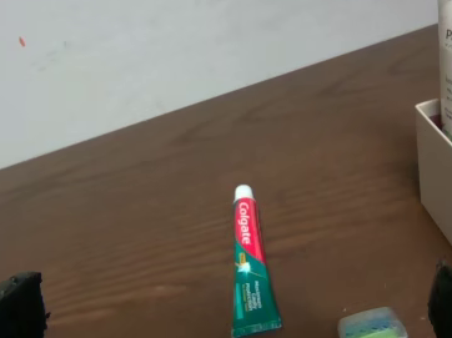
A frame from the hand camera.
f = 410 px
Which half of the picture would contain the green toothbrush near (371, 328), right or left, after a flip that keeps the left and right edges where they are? right
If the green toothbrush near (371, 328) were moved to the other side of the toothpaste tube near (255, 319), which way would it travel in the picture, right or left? left
